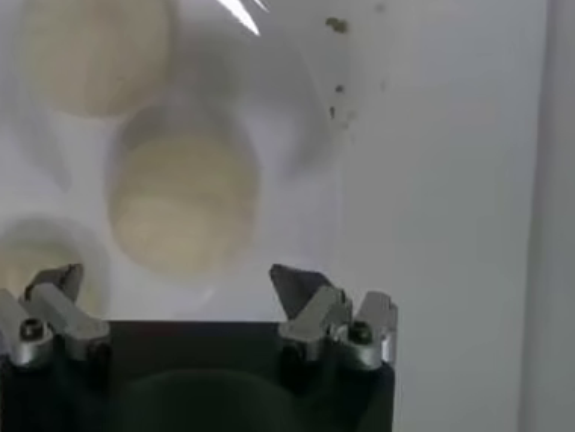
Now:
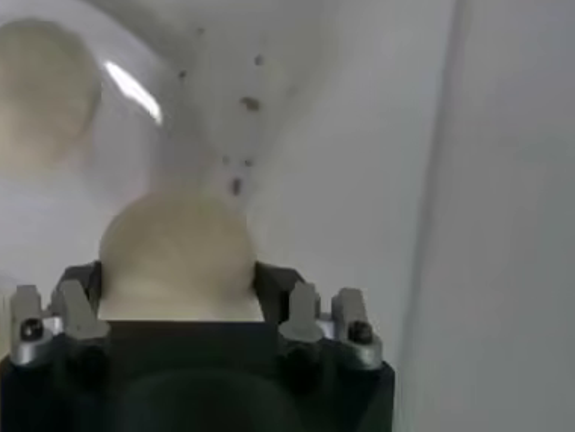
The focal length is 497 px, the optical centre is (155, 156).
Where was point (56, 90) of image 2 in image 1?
[135, 18]
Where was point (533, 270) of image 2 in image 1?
out of view
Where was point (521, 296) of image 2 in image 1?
out of view
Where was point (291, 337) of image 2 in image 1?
on the gripper
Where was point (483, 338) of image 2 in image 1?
out of view
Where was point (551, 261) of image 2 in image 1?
out of view
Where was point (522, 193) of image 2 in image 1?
out of view
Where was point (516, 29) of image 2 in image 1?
out of view
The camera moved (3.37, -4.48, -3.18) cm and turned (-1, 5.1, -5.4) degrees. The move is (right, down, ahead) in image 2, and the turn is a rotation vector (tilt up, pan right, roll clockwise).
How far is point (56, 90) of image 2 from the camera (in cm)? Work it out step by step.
In image 1: (135, 18)
Lens distortion: small
With the camera's turn undone = (135, 18) rotated by (1, -5.1, 5.4) degrees = (104, 4)
Disparity in y = 4 − 90 = -86 px
Pixels from centre = 4 − 156 = -152 px
Depth = (focal length × move down − pixels from centre × move ahead) ÷ disparity = (497 × (-4.48) − (-152) × (-3.18)) ÷ (-86) = (-2226.56 − 483.36) ÷ (-86) = -2709.92 ÷ (-86) = 31.5 cm
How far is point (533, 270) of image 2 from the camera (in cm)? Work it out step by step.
In image 1: out of view, so can't triangulate
Estimated depth ≈ 45.1 cm
